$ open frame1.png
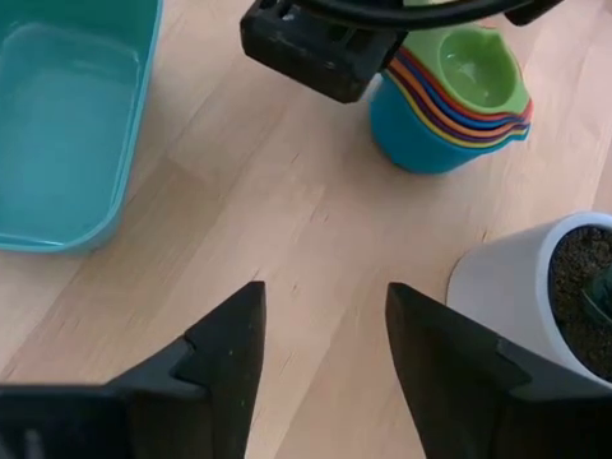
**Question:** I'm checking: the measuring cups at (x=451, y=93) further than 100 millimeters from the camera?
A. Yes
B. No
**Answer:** A

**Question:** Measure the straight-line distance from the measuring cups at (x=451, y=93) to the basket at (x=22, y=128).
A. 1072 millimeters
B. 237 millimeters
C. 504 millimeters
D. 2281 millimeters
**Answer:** B

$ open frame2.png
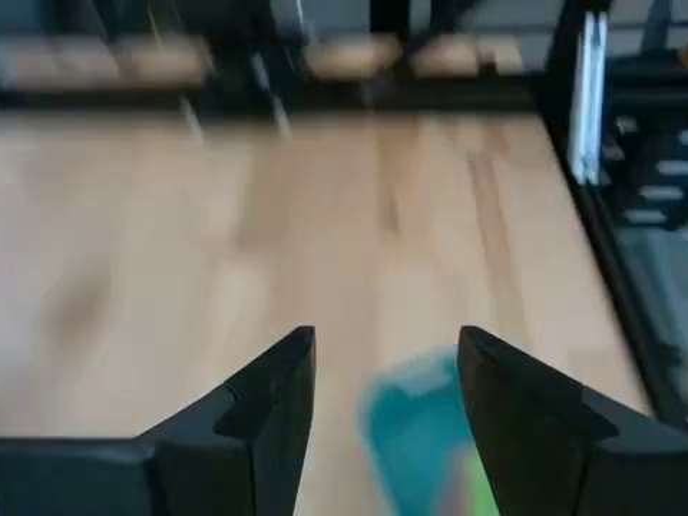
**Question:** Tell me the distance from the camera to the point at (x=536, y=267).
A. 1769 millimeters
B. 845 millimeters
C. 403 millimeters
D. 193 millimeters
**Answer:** C

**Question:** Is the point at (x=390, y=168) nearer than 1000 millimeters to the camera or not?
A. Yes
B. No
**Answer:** A

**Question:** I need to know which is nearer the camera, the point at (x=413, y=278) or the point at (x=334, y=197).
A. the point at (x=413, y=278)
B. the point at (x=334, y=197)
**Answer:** A

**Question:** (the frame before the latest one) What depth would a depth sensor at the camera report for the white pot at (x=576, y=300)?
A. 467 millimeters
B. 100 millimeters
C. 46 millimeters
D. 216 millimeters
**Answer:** D

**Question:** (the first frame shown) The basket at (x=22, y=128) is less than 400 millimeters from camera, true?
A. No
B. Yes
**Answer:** B

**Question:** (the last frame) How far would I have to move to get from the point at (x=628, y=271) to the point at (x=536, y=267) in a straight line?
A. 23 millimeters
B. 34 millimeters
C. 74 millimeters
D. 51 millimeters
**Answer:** C

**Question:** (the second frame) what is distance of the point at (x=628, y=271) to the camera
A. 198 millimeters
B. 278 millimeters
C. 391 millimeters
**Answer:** C

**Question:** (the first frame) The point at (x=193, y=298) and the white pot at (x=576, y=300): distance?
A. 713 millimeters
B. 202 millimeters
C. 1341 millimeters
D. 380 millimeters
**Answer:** B

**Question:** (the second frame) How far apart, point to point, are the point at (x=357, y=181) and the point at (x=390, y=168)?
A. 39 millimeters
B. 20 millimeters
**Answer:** A

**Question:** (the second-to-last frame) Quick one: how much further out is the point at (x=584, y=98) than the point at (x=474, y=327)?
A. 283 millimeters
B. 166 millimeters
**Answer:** A

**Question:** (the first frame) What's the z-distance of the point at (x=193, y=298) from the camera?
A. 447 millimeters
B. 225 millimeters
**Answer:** B

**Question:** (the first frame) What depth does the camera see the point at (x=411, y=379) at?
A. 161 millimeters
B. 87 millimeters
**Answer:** B

